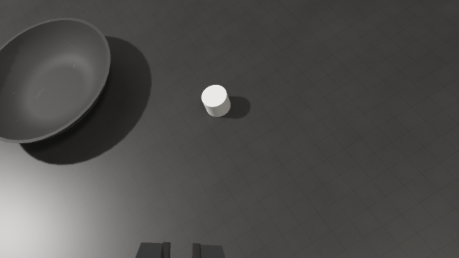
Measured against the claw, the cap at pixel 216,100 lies right.
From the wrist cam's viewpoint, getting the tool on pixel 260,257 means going down.
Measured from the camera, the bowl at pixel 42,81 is 491 millimetres away.
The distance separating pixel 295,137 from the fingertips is 253 millimetres.
